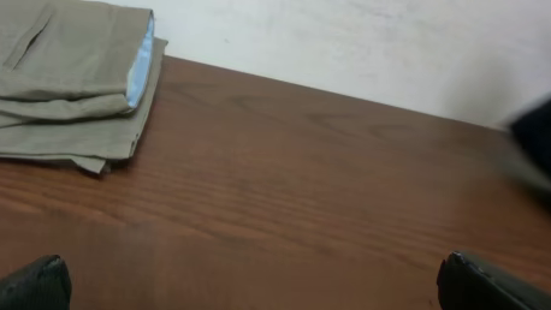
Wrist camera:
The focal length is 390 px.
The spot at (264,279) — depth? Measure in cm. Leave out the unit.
30.7
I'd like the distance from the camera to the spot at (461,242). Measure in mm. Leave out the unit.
420
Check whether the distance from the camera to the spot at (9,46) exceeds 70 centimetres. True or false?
false
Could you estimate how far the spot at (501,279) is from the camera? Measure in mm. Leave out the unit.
81
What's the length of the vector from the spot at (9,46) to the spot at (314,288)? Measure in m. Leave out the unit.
0.389
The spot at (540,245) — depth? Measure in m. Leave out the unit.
0.458
